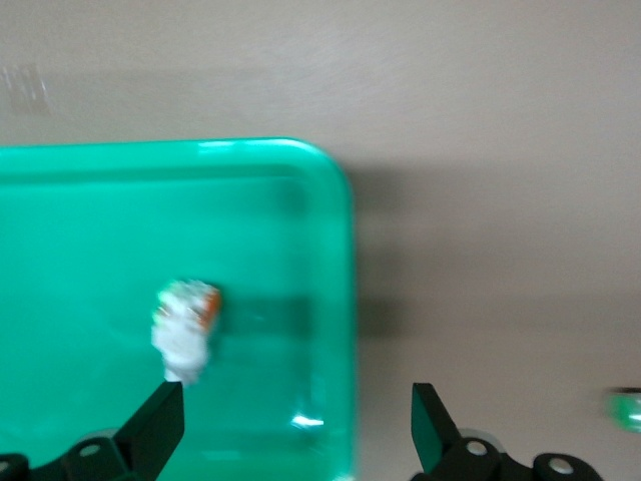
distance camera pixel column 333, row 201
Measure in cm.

~22.9 cm

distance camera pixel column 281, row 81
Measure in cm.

~23.1 cm

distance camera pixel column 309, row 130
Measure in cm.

~23.9 cm

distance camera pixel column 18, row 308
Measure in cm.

~28.1 cm

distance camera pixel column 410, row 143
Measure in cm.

~24.0 cm

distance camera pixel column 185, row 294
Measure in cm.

~24.9 cm

